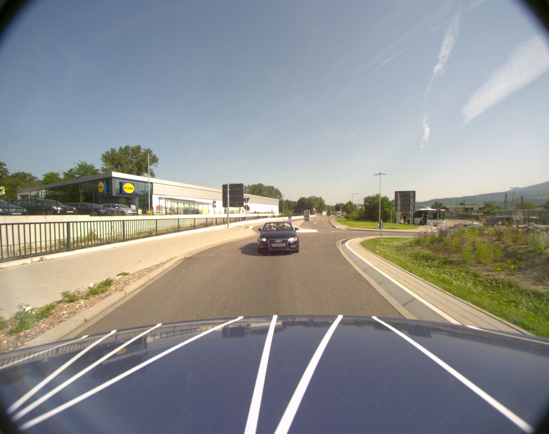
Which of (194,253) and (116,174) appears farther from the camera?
(116,174)

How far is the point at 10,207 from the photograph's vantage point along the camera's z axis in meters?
11.9

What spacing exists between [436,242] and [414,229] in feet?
70.5

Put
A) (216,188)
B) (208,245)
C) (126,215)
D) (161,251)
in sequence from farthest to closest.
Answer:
(216,188)
(126,215)
(208,245)
(161,251)

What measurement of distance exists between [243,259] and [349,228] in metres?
27.1

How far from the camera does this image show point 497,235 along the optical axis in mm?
7035

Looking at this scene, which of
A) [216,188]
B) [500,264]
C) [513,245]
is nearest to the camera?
[500,264]

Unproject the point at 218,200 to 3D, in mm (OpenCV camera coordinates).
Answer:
(-16013, -5302, 53671)

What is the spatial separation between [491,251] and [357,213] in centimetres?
6138

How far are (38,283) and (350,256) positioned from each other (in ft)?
30.7

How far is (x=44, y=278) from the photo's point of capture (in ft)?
17.4

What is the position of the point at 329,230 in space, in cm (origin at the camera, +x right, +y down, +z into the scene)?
(791, 164, 2820)

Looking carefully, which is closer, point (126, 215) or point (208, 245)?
point (208, 245)

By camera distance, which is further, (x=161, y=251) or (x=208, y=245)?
(x=208, y=245)

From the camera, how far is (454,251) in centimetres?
637

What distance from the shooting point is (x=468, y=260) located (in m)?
5.51

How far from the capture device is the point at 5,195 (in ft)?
177

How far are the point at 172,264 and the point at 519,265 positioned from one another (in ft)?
33.2

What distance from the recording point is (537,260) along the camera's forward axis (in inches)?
194

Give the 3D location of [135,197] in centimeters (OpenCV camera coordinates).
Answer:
(-2470, -373, 3391)

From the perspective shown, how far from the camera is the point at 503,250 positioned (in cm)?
597

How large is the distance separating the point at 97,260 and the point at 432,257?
12.7m

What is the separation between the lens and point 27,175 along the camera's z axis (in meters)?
55.2
